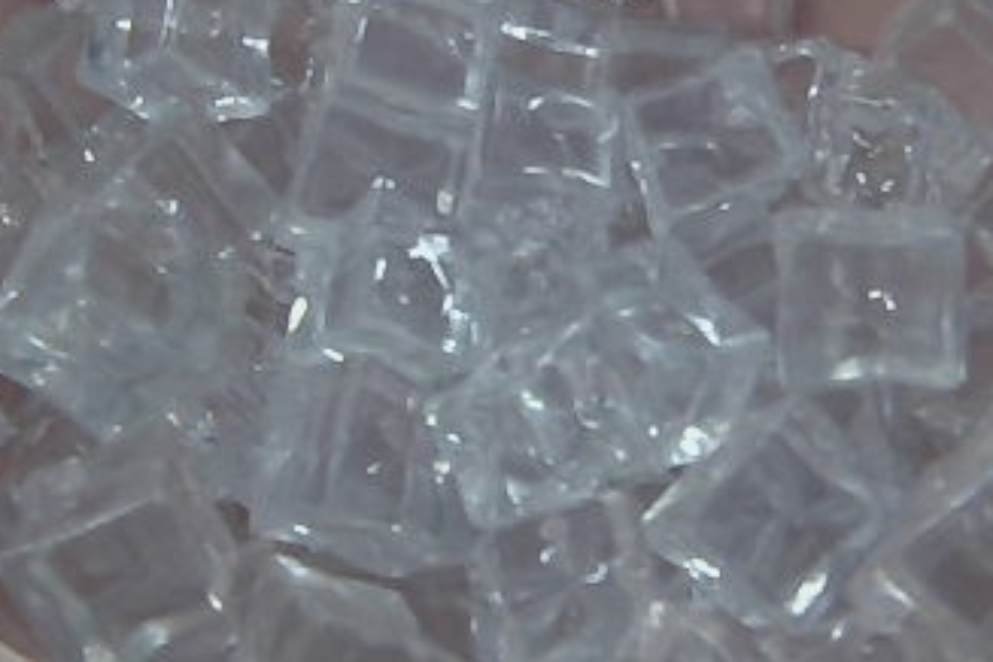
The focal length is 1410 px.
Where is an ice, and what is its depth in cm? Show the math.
Position in the image: (866, 280)
Edge pixels: (780, 300), (959, 296)
Span in pixels = √((959 − 780)² + (300 − 296)²) = 179 px
Physical span ≈ 2.4 cm
Distance = focal length × physical span ÷ span in pixels = 1410 × 2.4 ÷ 179 = 18.9 cm
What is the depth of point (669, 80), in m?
0.22
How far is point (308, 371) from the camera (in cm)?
18.7
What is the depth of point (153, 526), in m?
0.16
